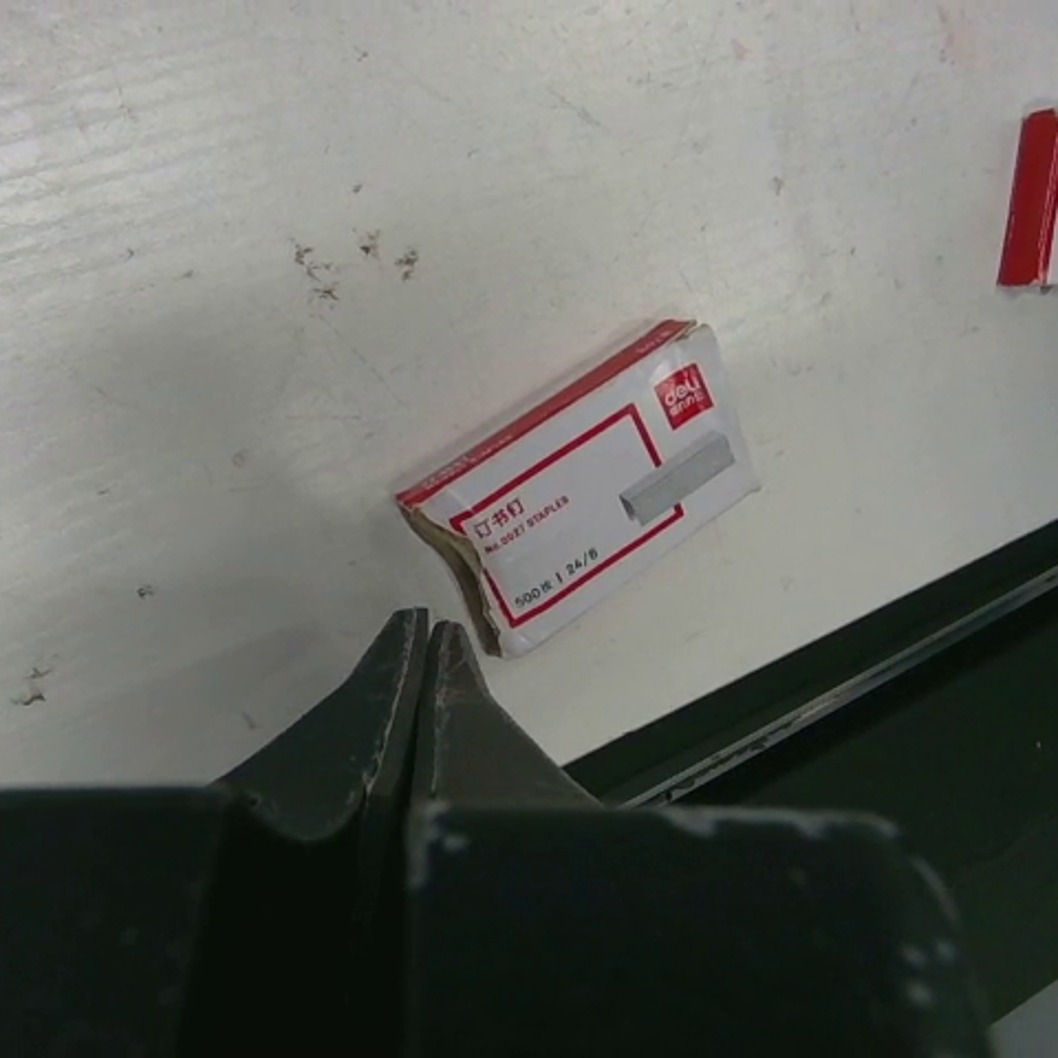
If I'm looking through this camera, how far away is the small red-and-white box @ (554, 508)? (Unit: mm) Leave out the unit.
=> 165
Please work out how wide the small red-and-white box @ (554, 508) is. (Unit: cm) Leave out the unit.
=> 4
